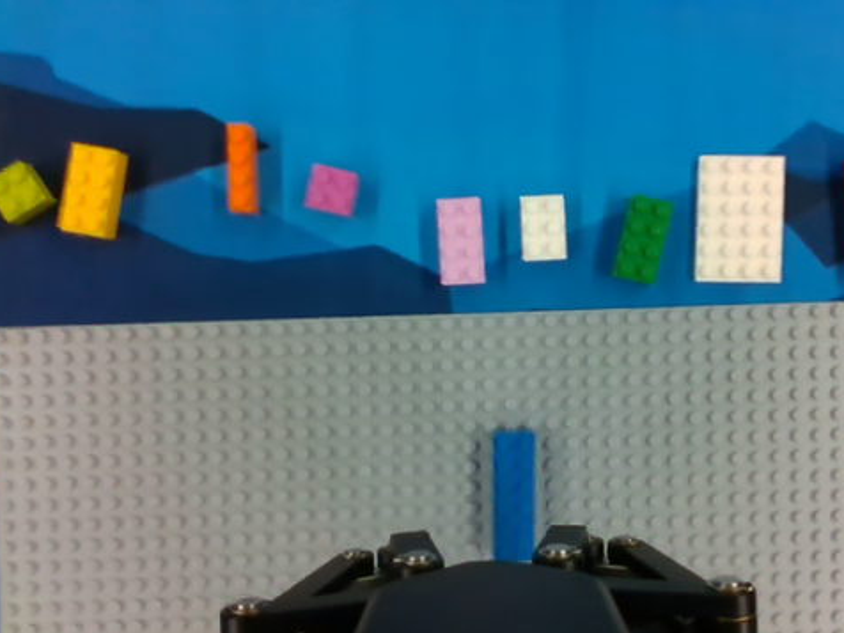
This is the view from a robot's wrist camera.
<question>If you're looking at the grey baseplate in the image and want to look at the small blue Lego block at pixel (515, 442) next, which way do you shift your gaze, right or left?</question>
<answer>right</answer>
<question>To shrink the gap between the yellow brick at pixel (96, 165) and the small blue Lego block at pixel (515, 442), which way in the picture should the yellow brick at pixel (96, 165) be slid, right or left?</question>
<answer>right</answer>
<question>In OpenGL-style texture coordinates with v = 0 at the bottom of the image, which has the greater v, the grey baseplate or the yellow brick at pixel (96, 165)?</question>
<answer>the yellow brick</answer>
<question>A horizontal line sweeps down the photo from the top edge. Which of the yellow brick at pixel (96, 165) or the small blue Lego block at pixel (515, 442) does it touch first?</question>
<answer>the yellow brick</answer>
